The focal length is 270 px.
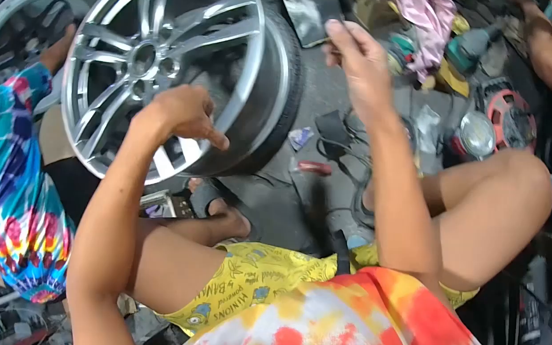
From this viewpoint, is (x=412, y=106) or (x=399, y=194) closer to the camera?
(x=399, y=194)

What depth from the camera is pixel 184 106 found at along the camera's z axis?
0.296 meters

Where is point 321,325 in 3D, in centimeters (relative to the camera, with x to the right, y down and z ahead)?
(4.6, 14.6, 23.1)

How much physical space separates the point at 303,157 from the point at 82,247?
0.585 meters

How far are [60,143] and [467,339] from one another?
91.6cm

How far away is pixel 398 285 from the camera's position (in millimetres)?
289

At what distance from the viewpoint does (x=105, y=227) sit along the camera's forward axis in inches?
9.63

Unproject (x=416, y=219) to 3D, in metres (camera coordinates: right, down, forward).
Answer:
(0.177, 0.055, 0.309)

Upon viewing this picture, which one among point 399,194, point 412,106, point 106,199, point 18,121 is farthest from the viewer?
point 412,106

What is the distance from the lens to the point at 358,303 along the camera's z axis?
277 mm

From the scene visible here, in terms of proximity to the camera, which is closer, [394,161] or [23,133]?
[394,161]

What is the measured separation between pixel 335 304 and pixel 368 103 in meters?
0.228

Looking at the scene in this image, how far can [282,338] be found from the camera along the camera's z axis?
0.224 m

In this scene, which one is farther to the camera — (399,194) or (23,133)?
(23,133)

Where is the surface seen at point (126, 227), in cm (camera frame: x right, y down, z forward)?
(-16.5, 5.9, 26.7)

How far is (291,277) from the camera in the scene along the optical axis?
18.25 inches

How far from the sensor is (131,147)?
26.2 centimetres

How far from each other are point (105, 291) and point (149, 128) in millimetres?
192

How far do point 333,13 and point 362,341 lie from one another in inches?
13.82

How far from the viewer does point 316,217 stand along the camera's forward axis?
731 millimetres

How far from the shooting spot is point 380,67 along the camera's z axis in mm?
295

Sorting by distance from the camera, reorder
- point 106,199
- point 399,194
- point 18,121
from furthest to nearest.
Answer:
point 18,121, point 399,194, point 106,199

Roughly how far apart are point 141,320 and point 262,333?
3.373 ft
